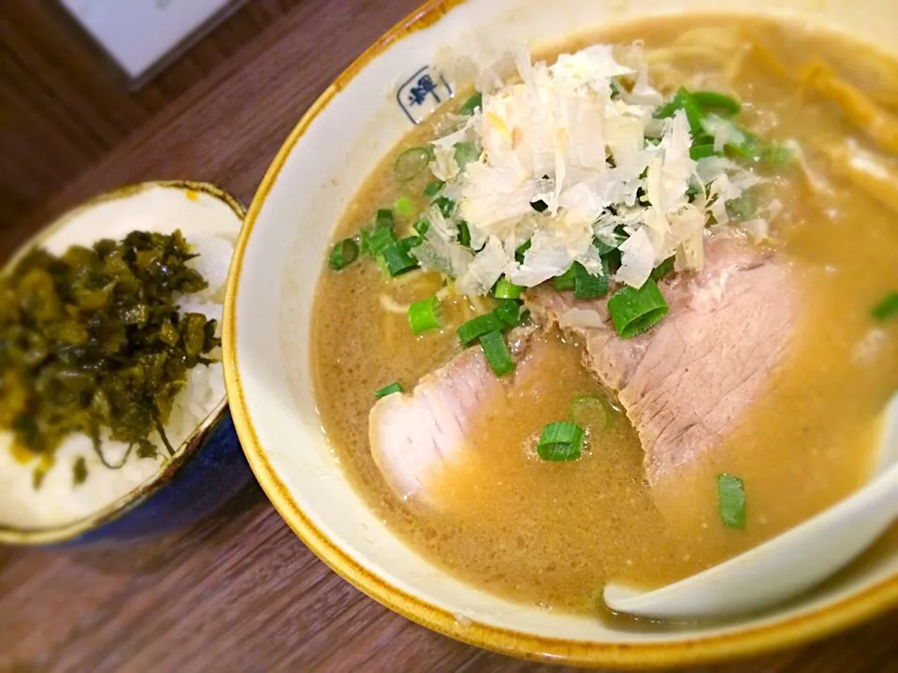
Side to side, the width of the sliced chashu pork at x=687, y=351 is about 5.1 cm.
The chopped green onion at x=637, y=309 sits 27.1 cm from the camera.
From the image, the width of the chopped green onion at x=637, y=309 is estimated at 1.2 cm.
Straight-line distance, the sliced chashu pork at x=687, y=351 to the chopped green onion at x=637, y=309: 1.7 cm.
